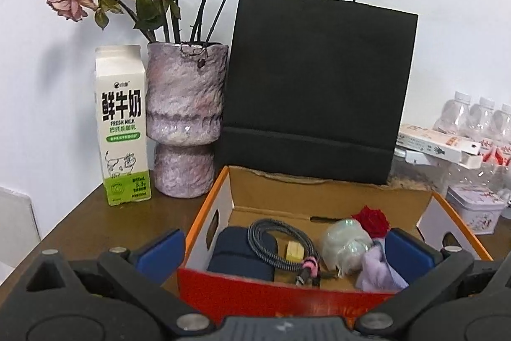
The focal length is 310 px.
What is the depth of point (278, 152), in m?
0.452
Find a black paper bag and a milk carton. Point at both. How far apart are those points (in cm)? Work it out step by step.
Black paper bag: at (320, 83), depth: about 42.1 cm
Milk carton: at (122, 125), depth: about 39.7 cm
Difference in the image plane: about 28.4 cm
Depth difference = 42.1 - 39.7 = 2.4 cm
Distance = sqrt(difference in the image plane^2 + depth difference^2) = sqrt(28.4^2 + 2.4^2) = 28.5 cm
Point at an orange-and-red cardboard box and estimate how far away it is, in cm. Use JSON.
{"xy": [207, 210], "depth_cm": 33.4}
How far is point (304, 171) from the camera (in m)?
0.459
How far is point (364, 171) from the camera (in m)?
0.454
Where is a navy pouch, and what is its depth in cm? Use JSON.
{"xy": [233, 253], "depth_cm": 32.5}
